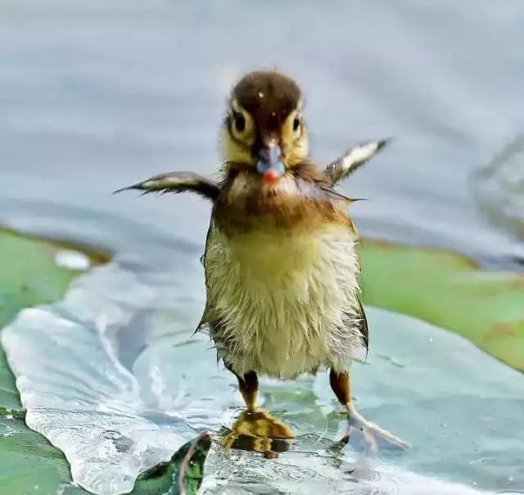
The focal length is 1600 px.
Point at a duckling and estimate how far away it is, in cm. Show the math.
Position in the image: (279, 250)
Edge pixels: (246, 77), (345, 440)
Apparent size = sqrt((345 - 246)^2 + (440 - 77)^2) = 376 px
Actual size: about 12.5 cm
Depth = focal length * actual size / apparent size = 1600 * 12.5 / 376 = 53.2 cm
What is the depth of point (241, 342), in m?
0.556
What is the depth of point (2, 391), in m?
0.608
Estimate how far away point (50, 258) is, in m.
0.754
